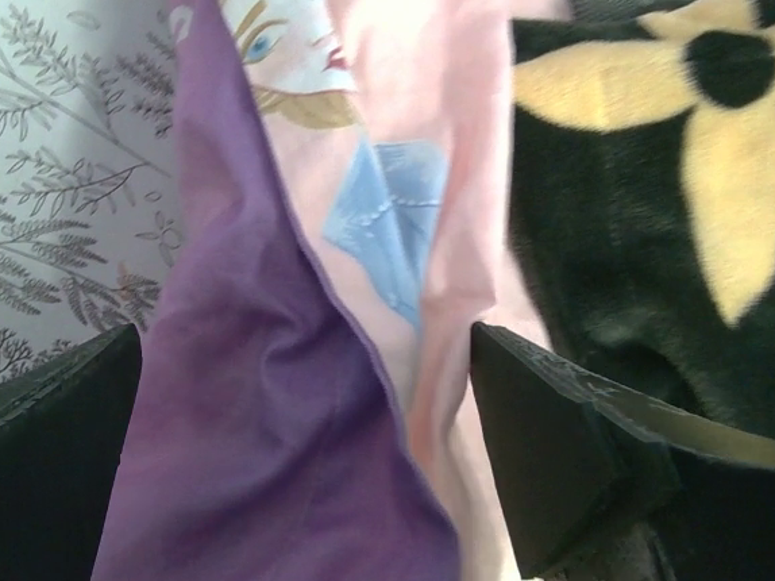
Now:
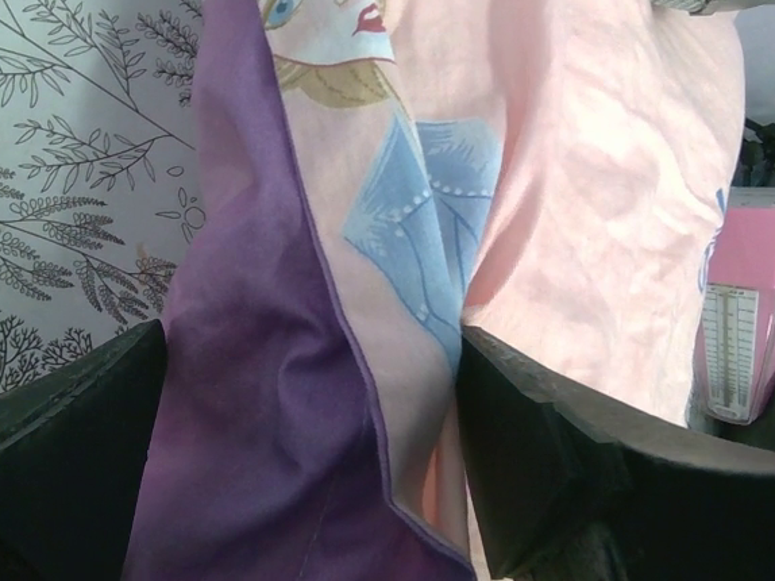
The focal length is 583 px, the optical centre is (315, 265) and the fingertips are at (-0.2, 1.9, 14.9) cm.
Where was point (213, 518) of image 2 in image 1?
[205, 496]
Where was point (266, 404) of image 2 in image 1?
[250, 394]
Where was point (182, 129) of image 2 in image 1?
[159, 158]
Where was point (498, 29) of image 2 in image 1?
[434, 64]
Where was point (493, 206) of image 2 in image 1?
[441, 213]
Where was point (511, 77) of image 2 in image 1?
[453, 104]
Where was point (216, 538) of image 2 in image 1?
[209, 511]
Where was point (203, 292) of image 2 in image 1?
[191, 294]
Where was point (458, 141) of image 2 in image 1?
[410, 159]
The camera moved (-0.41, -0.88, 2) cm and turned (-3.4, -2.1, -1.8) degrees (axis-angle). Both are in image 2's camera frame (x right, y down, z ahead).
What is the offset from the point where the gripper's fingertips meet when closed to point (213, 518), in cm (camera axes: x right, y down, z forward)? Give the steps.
Same point in image 1: (205, 496)
Lens distortion: small
With the camera's turn undone = (205, 496) rotated by (3.4, 2.1, 1.8) degrees = (223, 452)
Disparity in y = 452 - 518 = -66 px
Pixels from centre = 452 - 265 = 187 px
Depth = (focal length · move down - pixels from centre · move ahead) / disparity = (583 · (-0.88) - 187 · 2) / (-66) = (-513.04 - 374) / (-66) = -887.04 / (-66) = 13.4 cm
Right of the camera = (x - centre x) · depth / focal length = (213 - 315) · 13.4 / 583 = -2.3 cm
Down from the camera = (y - centre y) · depth / focal length = (518 - 265) · 13.4 / 583 = 5.8 cm
Offset = (right, down, depth) - fingertips = (-2.3, 5.8, 13.4) - (-0.2, 1.9, 14.9) = (-2.1, 3.9, -1.5) cm
Would the fingertips close on that exact spot? maybe
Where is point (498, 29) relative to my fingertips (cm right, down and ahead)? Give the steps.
Same point in image 1: (434, 64)
Lens distortion: small
With the camera's turn undone = (434, 64) rotated by (3.4, 2.1, 1.8) degrees = (466, 27)
Disparity in x = 466 - 498 = -32 px
Pixels from centre = 466 - 315 = 151 px
Depth = (focal length · move right - pixels from centre · move ahead) / disparity = (583 · (-0.41) - 151 · 2) / (-32) = (-239.03 - 302) / (-32) = -541.03 / (-32) = 16.9 cm
Right of the camera = (x - centre x) · depth / focal length = (498 - 315) · 16.9 / 583 = 5.3 cm
Down from the camera = (y - centre y) · depth / focal length = (29 - 265) · 16.9 / 583 = -6.8 cm
Offset = (right, down, depth) - fingertips = (5.3, -6.8, 16.9) - (-0.2, 1.9, 14.9) = (5.5, -8.7, 2.0) cm
Would the fingertips close on that exact spot? no
